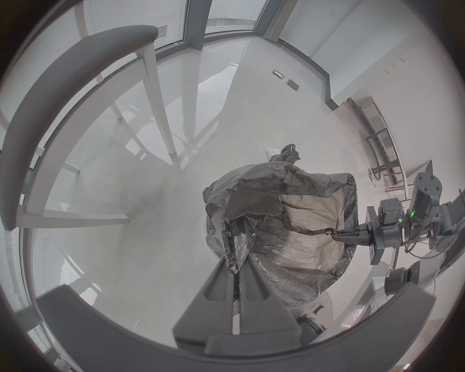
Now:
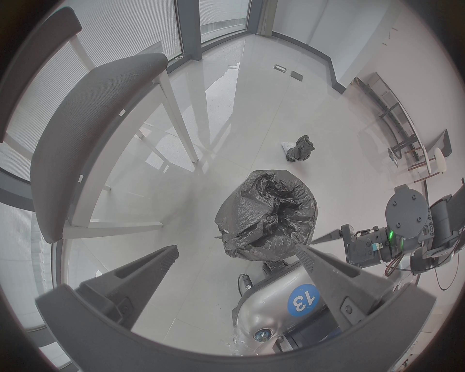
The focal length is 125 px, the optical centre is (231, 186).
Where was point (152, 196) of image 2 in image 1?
[121, 185]
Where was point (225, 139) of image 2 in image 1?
[209, 135]
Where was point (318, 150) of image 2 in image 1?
[302, 160]
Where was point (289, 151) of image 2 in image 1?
[273, 157]
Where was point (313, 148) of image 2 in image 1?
[298, 158]
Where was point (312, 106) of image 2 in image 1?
[303, 117]
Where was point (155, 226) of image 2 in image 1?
[120, 220]
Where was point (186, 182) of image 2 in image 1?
[160, 175]
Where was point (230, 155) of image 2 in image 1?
[212, 152]
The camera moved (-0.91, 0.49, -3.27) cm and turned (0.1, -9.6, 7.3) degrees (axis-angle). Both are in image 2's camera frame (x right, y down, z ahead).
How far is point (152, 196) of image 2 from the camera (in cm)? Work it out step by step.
Same point in image 1: (121, 185)
Lens distortion: too large to triangulate
Estimated depth ≈ 50.4 cm
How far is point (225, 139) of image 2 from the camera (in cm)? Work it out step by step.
Same point in image 1: (209, 135)
Lens distortion: small
Corrected for the turn = (209, 135) rotated by (-0.1, 9.6, -7.3) degrees = (224, 138)
Parallax in x = 224 - 225 = -1 px, too small to triangulate
Estimated depth ≈ 60.0 cm
